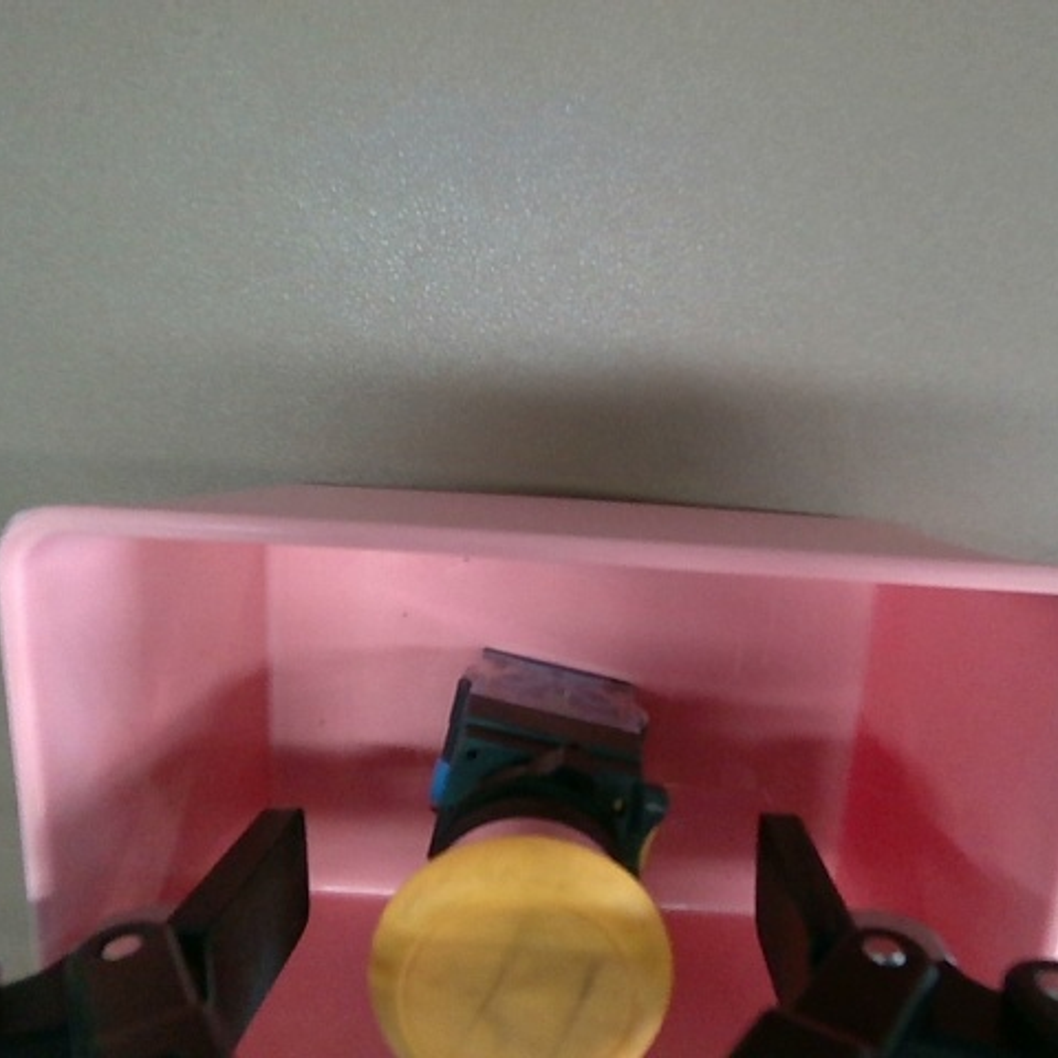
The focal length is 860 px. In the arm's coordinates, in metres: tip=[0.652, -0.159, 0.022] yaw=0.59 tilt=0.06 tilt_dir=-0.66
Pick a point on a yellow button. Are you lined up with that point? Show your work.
Yellow button: pixel (525, 946)
Going straight down, the gripper lands at: (543, 784)
Gap right in the image ~ 0.001 m
Gap up in the image ~ 0.019 m, ignoring height (the point only appears below the landing spot because of the viewpoint)
Image right, in the arm's axes = (cos(yaw), sin(yaw)) = (cos(0.59), sin(0.59)) = (0.831, 0.556)
Image up, in the arm's axes = (-sin(yaw), cos(yaw)) = (-0.556, 0.831)
Move = gap right * image right + gap up * image up = 0.001 * (0.831, 0.556) + 0.019 * (-0.556, 0.831) = (-0.010, 0.016) m
Target = tip + move = (0.652, -0.159) + (-0.010, 0.016) = (0.642, -0.143) m
Distance to move = sqrt((-0.010)**2 + 0.016**2) = 0.019 m
Lined up (within 0.02 m)? 0.019 < 0.02, so yes
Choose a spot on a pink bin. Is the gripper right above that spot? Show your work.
Pink bin: pixel (230, 655)
Going straight down, the gripper lands at: (543, 784)
Gap right in the image ~ -0.058 m
Gap up in the image ~ 0.038 m
Image right, in the arm's axes = (cos(yaw), sin(yaw)) = (cos(0.59), sin(0.59)) = (0.831, 0.556)
Image up, in the arm's axes = (-sin(yaw), cos(yaw)) = (-0.556, 0.831)
Move = gap right * image right + gap up * image up = -0.058 * (0.831, 0.556) + 0.038 * (-0.556, 0.831) = (-0.069, -0.001) m
Target = tip + move = (0.652, -0.159) + (-0.069, -0.001) = (0.583, -0.160) m
Distance to move = sqrt((-0.069)**2 + (-0.001)**2) = 0.069 m
Lined up (within 0.02 m)? 0.069 >= 0.02, so no
